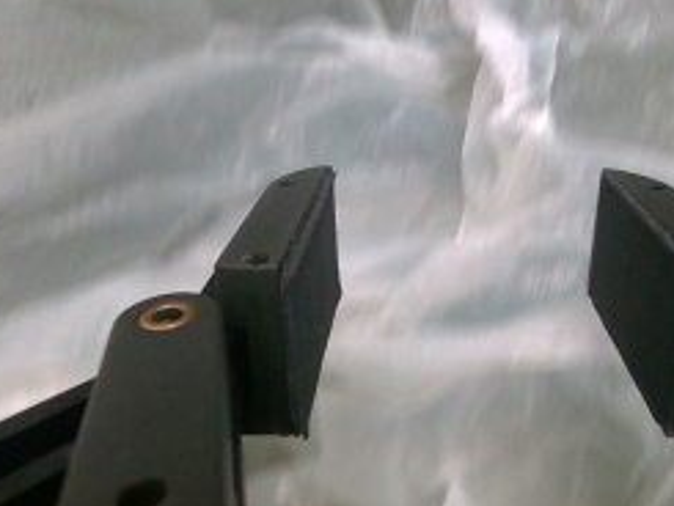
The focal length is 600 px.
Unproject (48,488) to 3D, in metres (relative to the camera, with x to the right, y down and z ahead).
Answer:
(-0.031, 0.026, 0.072)

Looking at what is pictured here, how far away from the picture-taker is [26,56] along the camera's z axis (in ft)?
0.544

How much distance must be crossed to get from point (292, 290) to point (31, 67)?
12.4 centimetres

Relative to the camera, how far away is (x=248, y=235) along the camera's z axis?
0.289 ft

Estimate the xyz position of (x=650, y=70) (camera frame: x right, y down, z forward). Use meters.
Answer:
(0.080, -0.047, 0.141)

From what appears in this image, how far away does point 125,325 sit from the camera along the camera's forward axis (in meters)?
0.076

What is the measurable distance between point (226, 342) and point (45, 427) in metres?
0.023

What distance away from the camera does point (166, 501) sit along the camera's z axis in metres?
0.053

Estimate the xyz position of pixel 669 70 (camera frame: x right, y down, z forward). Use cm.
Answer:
(8.4, -4.6, 13.8)

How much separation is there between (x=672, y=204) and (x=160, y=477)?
8.0 centimetres

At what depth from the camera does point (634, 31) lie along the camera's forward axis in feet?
0.469

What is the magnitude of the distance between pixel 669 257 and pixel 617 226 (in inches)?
0.74

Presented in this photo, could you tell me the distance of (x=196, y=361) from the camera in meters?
0.069

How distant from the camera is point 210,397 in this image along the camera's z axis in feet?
0.209

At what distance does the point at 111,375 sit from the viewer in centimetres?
6.9

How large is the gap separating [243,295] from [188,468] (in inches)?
1.08

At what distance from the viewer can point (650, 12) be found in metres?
0.140
